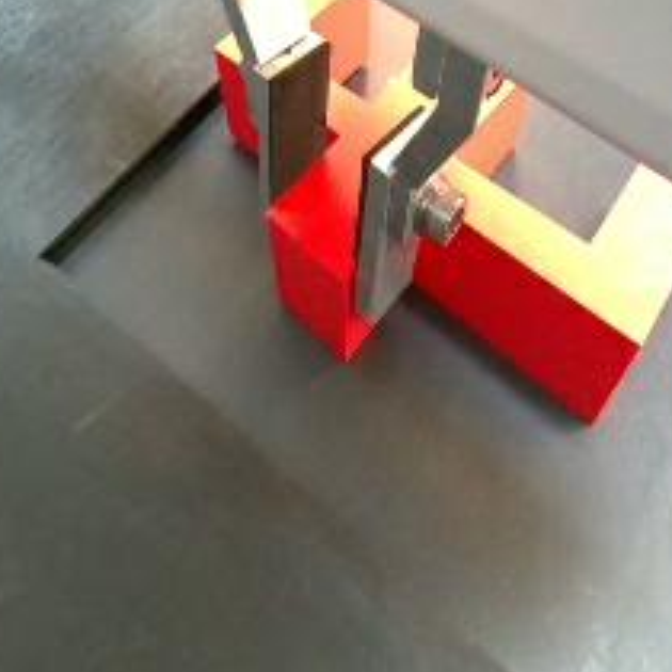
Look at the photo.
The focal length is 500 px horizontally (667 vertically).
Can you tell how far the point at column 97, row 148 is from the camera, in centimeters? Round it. Approximately 18 centimeters.
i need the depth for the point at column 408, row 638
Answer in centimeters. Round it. Approximately 10 centimeters.
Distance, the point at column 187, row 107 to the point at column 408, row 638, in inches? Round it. Approximately 7 inches.
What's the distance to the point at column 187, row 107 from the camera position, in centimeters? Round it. Approximately 20 centimeters.
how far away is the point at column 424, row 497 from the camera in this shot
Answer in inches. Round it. Approximately 5 inches.
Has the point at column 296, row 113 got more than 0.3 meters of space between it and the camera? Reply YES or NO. NO.
